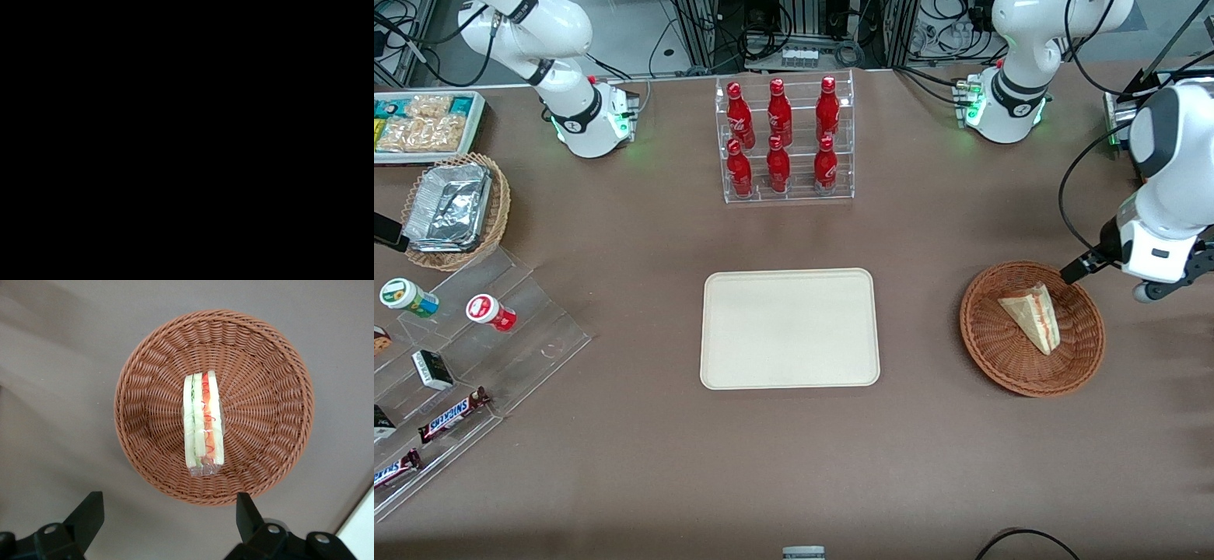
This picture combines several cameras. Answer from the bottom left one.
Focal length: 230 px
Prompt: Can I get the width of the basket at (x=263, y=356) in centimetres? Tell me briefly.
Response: For the basket at (x=263, y=356), the width is 29.1 cm.

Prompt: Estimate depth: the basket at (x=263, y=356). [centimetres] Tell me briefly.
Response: The basket at (x=263, y=356) has a depth from the camera of 34.4 cm.

